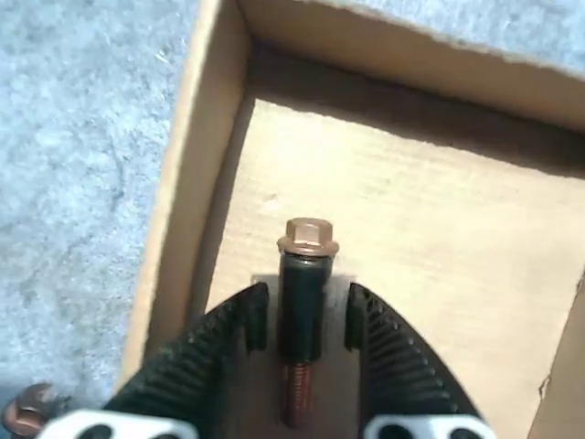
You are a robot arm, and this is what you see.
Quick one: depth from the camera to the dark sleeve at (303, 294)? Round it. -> roughly 12 cm
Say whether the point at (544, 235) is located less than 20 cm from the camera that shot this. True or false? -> true
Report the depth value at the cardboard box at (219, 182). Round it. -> roughly 14 cm
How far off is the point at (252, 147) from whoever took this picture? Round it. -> roughly 14 cm
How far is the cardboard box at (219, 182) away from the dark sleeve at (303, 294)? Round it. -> roughly 5 cm
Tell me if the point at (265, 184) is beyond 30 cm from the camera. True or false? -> false
